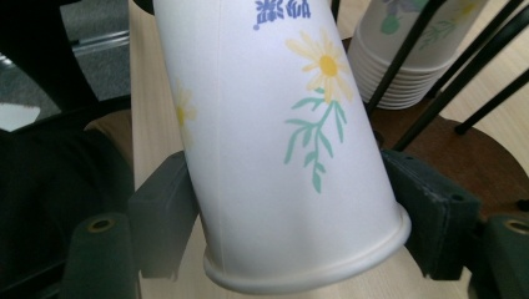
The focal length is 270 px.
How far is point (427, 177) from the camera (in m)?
0.070
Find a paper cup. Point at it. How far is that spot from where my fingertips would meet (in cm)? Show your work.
Where the fingertips would meet: at (285, 170), depth ≈ 11.2 cm
Paper cup: at (306, 221), depth ≈ 5.6 cm
Ahead = object depth − fingertip depth = 5.6 − 11.2 = -5.6 cm
Right of the fingertips ≈ 0.0 cm
Down from the fingertips ≈ 0.6 cm
Straight-line distance = √(ahead² + right² + down²) = √((-5.6)² + 0.0² + 0.6²) = 5.6 cm
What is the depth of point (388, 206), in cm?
6.4
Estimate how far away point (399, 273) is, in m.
0.177
